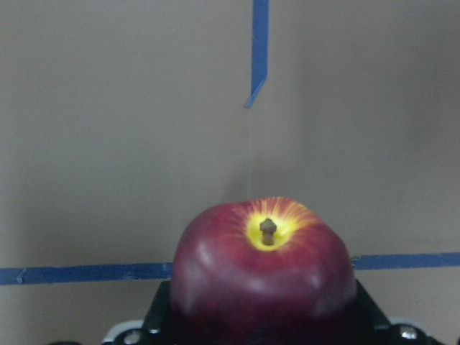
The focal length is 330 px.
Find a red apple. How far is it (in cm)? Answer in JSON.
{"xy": [277, 284], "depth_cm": 14.7}
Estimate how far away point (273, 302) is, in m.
0.144
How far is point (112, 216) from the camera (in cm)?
19.7
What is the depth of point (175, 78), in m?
0.195
